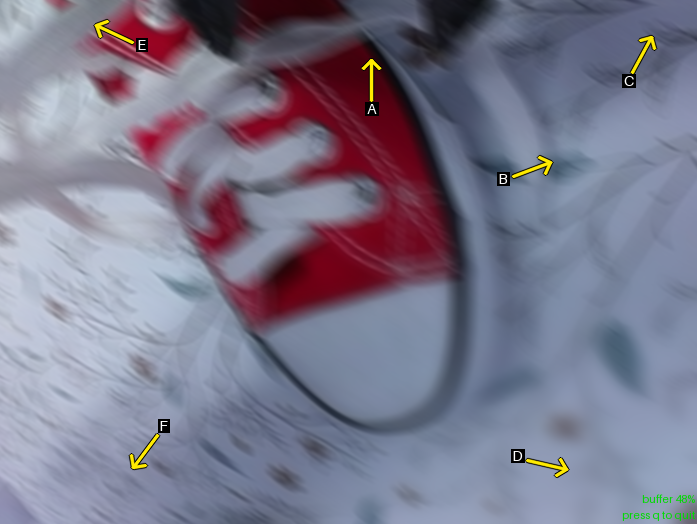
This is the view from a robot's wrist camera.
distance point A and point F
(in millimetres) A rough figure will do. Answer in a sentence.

The straight-line distance between point A and point F is 320 mm.

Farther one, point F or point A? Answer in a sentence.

Comparing how far point F and point A are from the camera, the farther is point F.

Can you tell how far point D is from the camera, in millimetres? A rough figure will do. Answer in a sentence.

In this image, the depth of point D is roughly 173 mm.

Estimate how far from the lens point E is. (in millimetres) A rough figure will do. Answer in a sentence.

Measured from the camera, point E is 82 mm away.

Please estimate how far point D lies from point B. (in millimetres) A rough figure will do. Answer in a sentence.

Going straight from point D to point B covers 121 mm.

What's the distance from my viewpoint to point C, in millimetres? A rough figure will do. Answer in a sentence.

In camera coordinates, point C has a depth of 108 mm.

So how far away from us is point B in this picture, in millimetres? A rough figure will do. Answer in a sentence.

Seen from the camera, point B lies at a depth of 134 mm.

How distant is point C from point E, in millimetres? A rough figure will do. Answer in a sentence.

The Euclidean distance from point E to point C measures 134 mm.

